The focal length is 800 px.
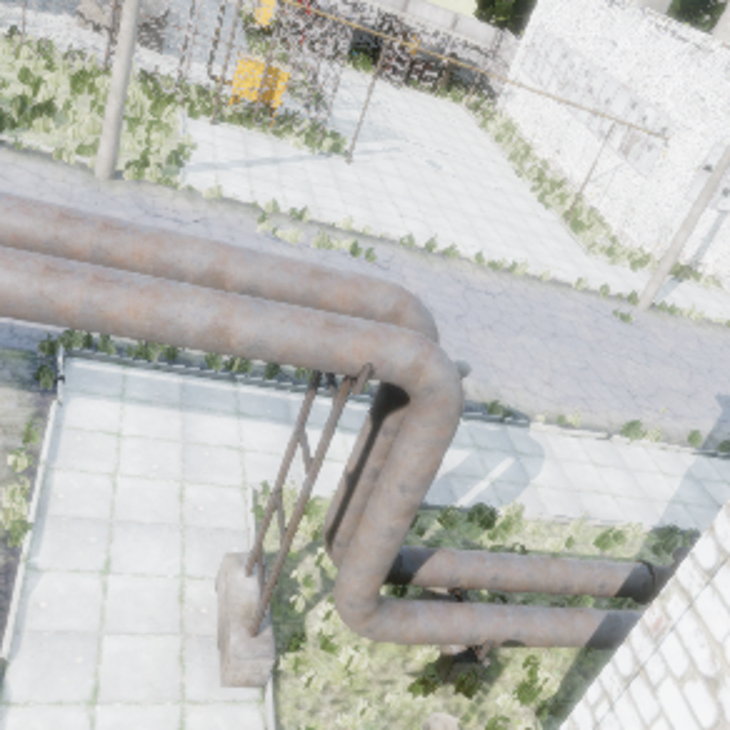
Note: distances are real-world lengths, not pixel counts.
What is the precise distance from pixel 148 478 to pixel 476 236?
1750 centimetres

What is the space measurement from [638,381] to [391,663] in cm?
1364

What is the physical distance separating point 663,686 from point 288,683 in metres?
6.05

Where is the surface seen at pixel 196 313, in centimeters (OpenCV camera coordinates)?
(-144, -44, 728)

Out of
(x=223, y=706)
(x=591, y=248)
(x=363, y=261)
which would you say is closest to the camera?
(x=223, y=706)

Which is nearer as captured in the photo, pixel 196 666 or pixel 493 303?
pixel 196 666

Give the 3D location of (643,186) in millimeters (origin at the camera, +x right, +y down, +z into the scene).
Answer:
(11528, -7281, 31966)

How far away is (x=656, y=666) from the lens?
5.92 m

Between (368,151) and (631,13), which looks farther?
(631,13)

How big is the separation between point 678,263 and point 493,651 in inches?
948

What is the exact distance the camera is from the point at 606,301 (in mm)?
26618

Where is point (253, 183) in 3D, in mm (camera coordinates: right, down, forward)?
(-3194, -5419, 24789)

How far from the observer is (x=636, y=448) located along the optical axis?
61.7ft

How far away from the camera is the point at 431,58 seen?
159ft

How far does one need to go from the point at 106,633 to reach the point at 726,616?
790cm

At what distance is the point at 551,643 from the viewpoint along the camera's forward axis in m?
11.2

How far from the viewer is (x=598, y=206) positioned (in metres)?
34.9

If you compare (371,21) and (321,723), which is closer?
(321,723)

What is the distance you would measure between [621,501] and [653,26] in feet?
81.4

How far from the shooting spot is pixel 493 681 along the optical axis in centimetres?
1160

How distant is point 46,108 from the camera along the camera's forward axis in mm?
23292

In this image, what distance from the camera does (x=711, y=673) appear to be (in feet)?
17.7

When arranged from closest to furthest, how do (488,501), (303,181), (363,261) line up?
1. (488,501)
2. (363,261)
3. (303,181)
